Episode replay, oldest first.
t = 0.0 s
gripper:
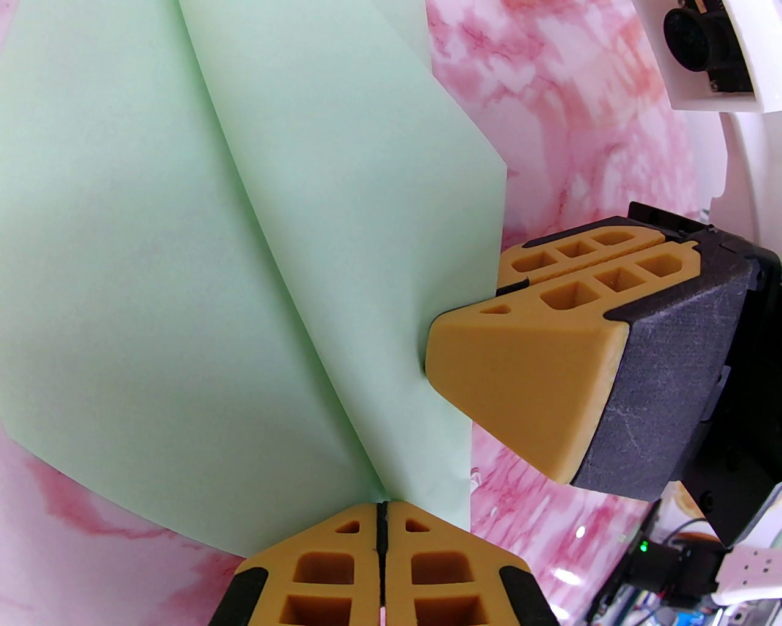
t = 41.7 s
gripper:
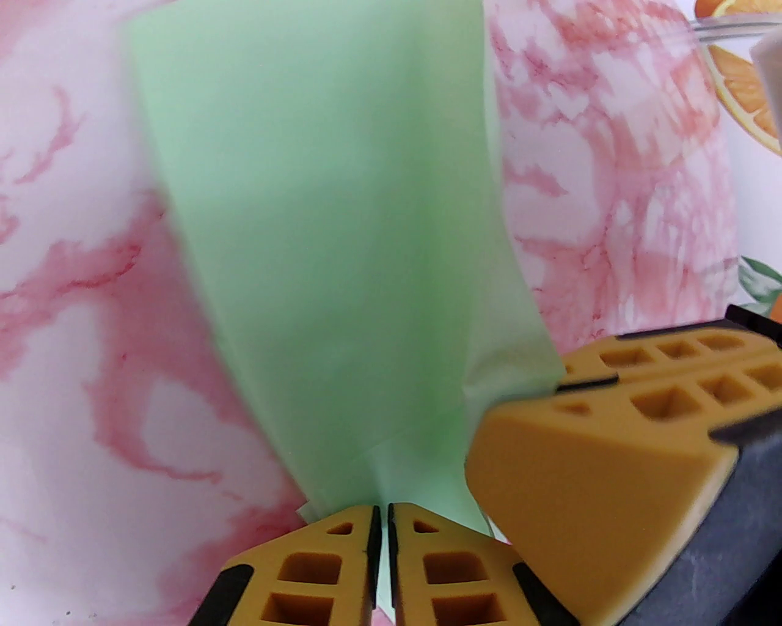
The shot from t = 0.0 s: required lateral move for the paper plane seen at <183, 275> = left
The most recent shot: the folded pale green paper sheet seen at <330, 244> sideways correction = left by 0.4 centimetres
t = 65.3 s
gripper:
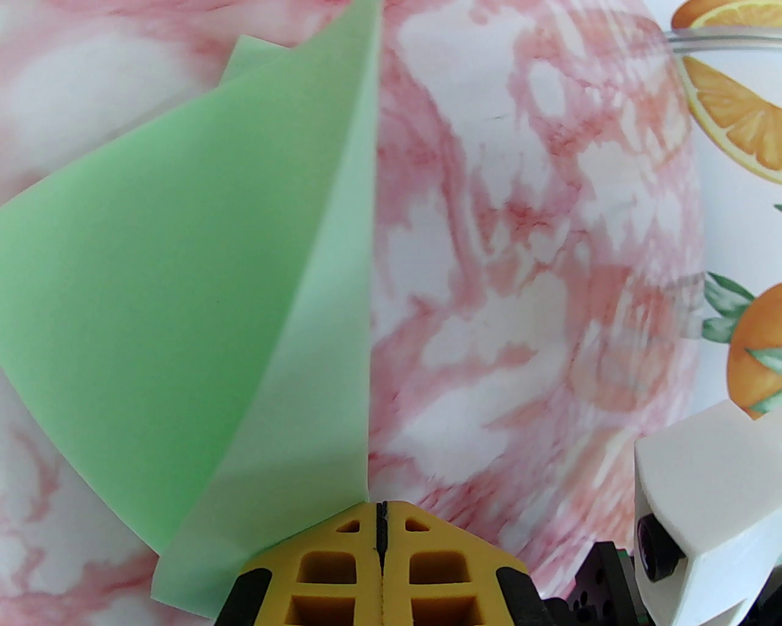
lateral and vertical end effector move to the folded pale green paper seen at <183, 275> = left by 2.7 centimetres; up by 6.0 centimetres
